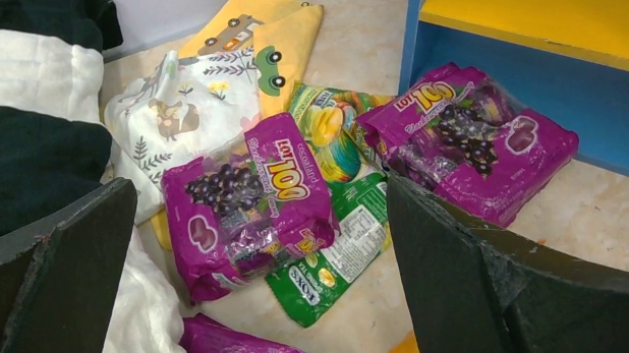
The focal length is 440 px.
If the hand keeps moving straight where it points, how far until the fingertips are level with the purple bag near (251, 218) (metres)? Answer: 0.117 metres
Lateral offset, tool tip to the purple bag near (251, 218) (metres)? Answer: left: 0.008 metres
